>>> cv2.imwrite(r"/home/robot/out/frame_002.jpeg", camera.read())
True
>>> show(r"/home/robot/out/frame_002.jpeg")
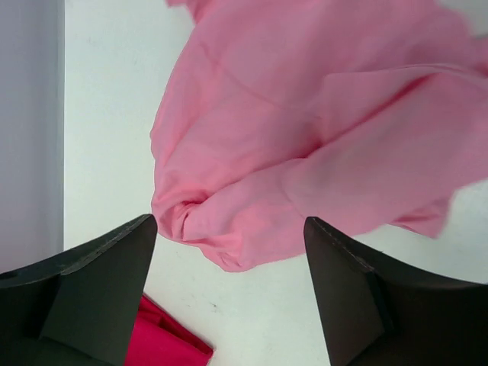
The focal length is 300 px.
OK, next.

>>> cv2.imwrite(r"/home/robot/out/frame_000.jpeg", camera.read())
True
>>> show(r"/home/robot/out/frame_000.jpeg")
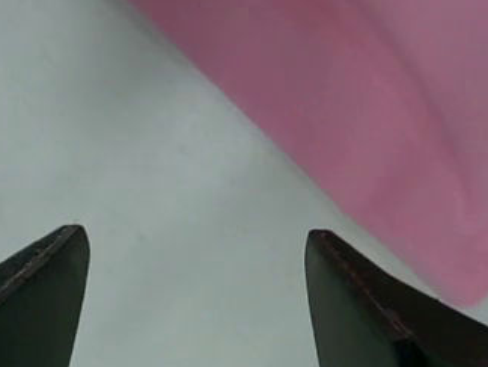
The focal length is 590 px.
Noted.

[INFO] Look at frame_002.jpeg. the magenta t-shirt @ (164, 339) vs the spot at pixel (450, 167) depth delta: 17.0 cm.
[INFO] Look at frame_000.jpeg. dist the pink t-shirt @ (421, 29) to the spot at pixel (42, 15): 13.4 cm.
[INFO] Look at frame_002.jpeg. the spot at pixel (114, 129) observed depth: 36.8 cm.
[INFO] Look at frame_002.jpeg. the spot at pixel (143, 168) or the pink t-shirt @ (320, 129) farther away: The spot at pixel (143, 168).
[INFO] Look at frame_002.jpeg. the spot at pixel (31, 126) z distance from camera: 39.9 cm.
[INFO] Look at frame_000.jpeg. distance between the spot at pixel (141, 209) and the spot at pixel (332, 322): 13.4 cm.
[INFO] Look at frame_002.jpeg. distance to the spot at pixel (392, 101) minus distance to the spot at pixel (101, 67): -10.4 cm.
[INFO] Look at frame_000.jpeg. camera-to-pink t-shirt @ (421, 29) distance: 21.6 cm.
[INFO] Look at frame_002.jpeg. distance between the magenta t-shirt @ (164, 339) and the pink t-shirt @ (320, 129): 34.7 cm.
